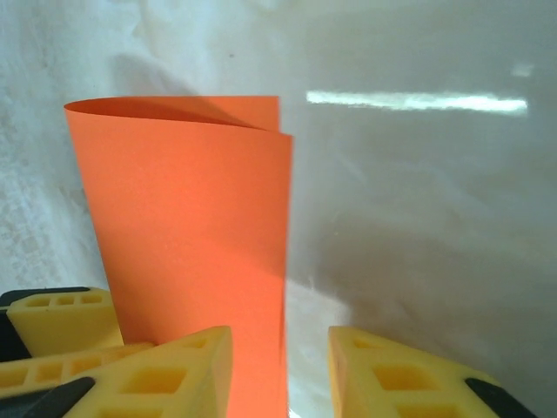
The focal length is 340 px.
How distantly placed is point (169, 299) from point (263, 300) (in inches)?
1.64

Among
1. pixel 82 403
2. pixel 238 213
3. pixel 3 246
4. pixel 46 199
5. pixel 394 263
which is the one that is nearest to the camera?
pixel 82 403

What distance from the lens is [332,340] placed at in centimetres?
8.5

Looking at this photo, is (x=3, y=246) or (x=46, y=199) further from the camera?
(x=3, y=246)

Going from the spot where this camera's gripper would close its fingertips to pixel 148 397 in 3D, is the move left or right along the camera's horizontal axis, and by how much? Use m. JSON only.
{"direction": "left", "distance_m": 0.023}

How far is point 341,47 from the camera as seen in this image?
2.90 inches

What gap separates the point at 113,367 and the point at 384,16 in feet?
0.287

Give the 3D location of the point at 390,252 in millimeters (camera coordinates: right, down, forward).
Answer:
(26, 10, 81)

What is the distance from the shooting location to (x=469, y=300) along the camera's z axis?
72 millimetres

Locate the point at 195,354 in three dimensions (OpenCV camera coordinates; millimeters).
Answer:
(-18, 30, 73)

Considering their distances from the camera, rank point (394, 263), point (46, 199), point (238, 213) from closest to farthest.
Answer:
point (394, 263) → point (238, 213) → point (46, 199)

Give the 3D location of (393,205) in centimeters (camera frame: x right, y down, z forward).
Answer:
(2.6, -0.2, 7.7)

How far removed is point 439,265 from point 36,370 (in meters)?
0.146

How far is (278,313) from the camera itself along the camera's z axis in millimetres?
113

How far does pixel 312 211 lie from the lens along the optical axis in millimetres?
92

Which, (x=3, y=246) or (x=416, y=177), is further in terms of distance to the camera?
(x=3, y=246)

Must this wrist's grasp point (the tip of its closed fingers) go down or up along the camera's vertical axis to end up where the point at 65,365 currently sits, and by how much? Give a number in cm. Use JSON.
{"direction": "down", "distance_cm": 2.4}

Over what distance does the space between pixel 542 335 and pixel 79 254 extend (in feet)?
0.808

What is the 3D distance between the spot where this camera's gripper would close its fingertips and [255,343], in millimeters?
32

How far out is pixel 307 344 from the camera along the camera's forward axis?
0.109 meters

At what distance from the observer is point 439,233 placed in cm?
7.2

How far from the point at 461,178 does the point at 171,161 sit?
0.271 feet

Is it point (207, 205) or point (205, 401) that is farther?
point (207, 205)

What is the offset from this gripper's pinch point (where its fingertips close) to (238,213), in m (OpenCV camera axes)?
(-0.013, -0.035, 0.012)

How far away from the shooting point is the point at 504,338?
0.070 meters

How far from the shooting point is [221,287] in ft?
0.392
